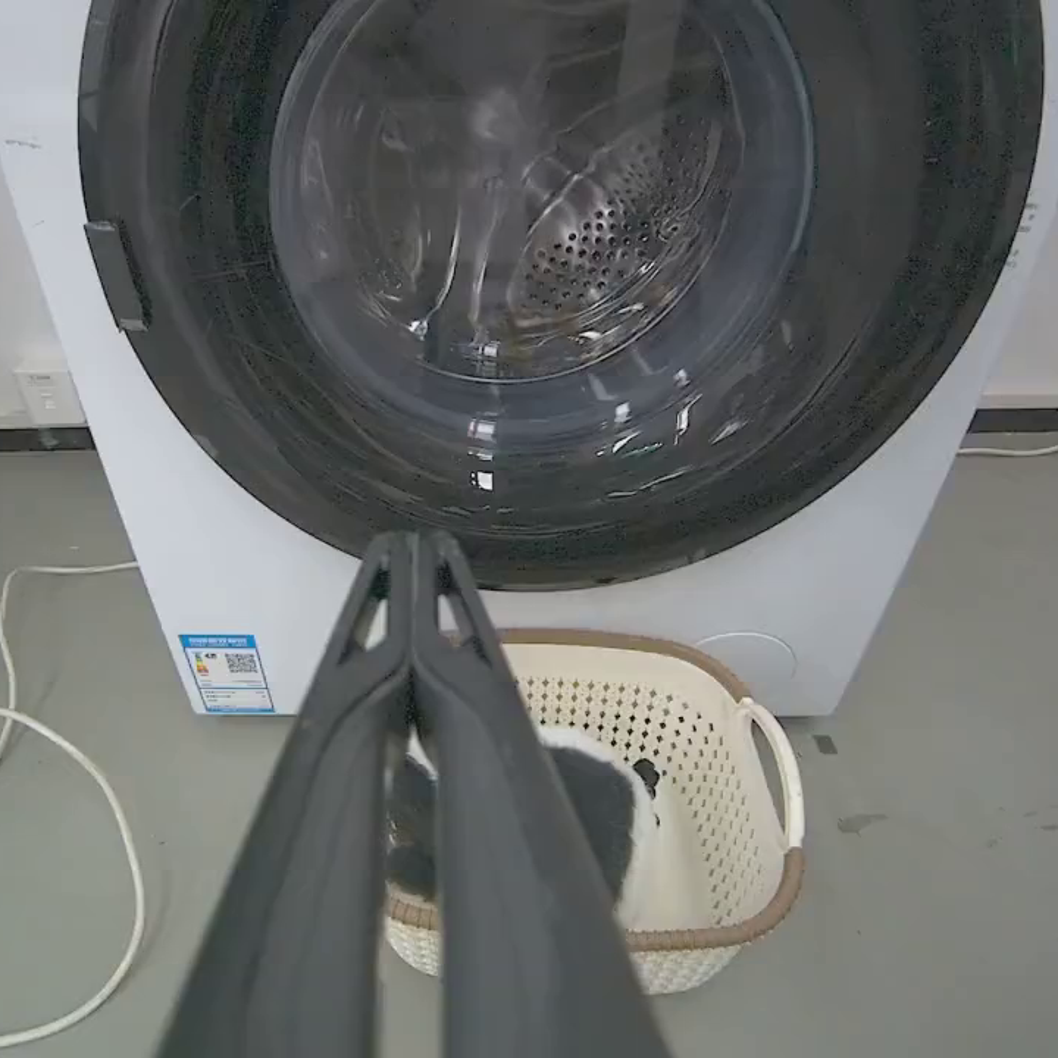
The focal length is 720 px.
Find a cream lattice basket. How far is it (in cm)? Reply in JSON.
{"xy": [631, 688], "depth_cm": 60.4}
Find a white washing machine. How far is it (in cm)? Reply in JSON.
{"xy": [538, 276], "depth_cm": 46.7}
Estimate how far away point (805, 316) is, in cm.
41.2
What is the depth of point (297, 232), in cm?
43.8
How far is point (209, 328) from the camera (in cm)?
43.0
